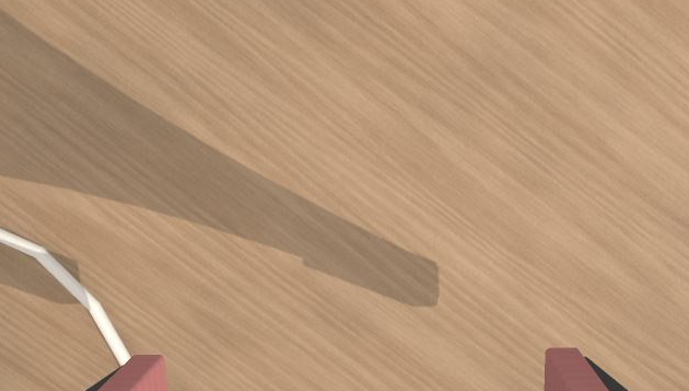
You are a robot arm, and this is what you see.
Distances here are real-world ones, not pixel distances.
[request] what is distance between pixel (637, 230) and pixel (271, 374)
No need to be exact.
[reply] Approximately 0.10 m.
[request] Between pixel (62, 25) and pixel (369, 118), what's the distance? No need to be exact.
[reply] Approximately 0.08 m.
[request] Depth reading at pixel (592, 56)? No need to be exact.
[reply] Approximately 0.14 m.
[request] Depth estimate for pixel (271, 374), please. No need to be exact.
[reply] Approximately 0.17 m.
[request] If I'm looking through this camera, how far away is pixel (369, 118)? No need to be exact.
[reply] Approximately 0.15 m.
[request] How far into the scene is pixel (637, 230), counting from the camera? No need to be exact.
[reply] Approximately 0.15 m.
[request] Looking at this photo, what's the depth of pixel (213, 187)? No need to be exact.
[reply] Approximately 0.16 m.
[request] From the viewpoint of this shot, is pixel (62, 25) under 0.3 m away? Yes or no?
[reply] Yes.
